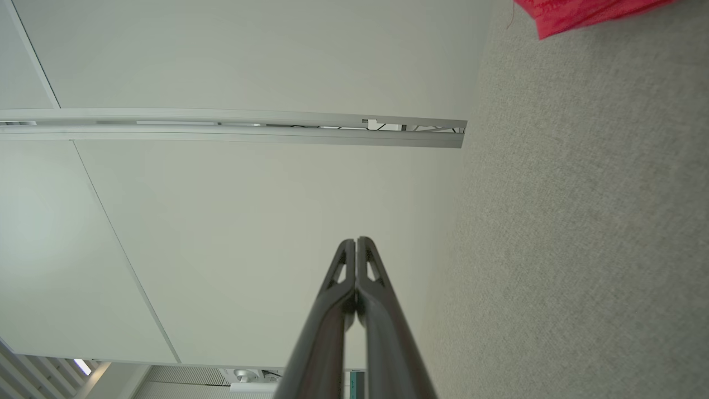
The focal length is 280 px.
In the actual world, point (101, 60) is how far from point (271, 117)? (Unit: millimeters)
About 418 mm, straight-line.
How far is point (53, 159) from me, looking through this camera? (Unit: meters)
Depth: 0.751 m.
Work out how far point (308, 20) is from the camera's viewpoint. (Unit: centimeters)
That's 60.4 cm.
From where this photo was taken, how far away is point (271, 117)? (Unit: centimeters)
I'd say 69.8 cm.
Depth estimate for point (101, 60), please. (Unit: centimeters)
Approximately 65.2 cm.
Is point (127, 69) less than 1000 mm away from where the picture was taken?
yes
